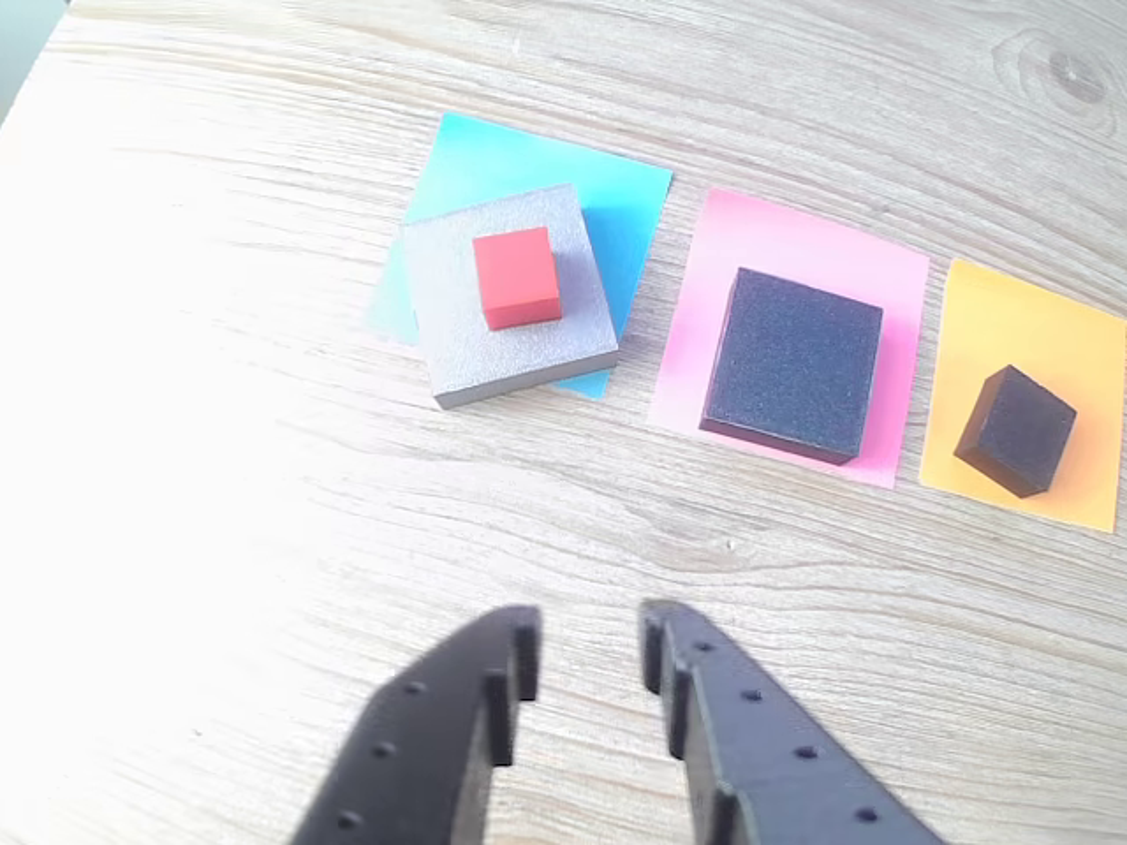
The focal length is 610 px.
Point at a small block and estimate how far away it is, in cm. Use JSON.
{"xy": [1015, 430], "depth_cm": 32.1}
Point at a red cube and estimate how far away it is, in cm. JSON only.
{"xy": [518, 275], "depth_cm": 30.6}
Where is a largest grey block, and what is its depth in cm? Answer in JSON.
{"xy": [509, 345], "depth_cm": 31.8}
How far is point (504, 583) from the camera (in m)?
0.317
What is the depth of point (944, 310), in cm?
35.5
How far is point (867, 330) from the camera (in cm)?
33.2
